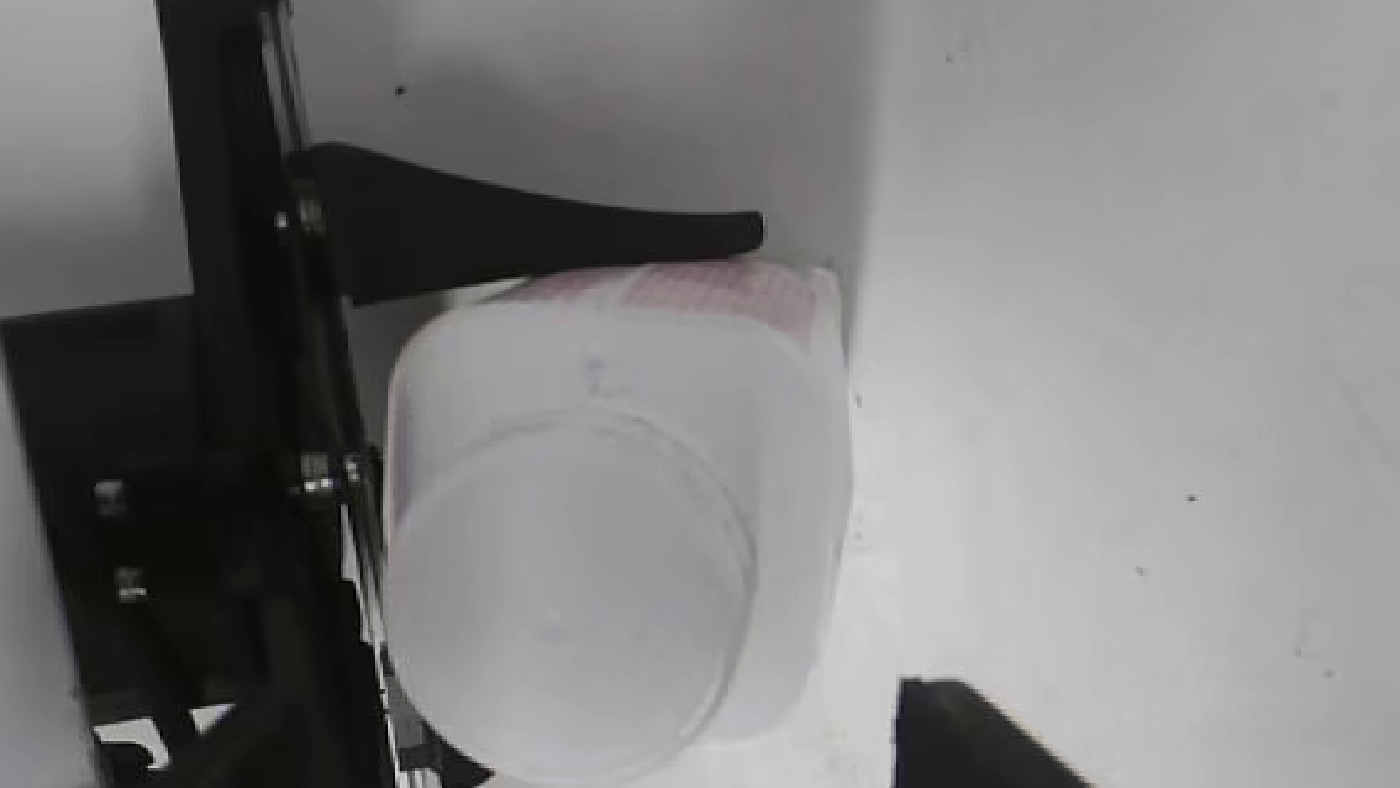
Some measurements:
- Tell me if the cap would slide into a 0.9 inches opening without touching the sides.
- No.
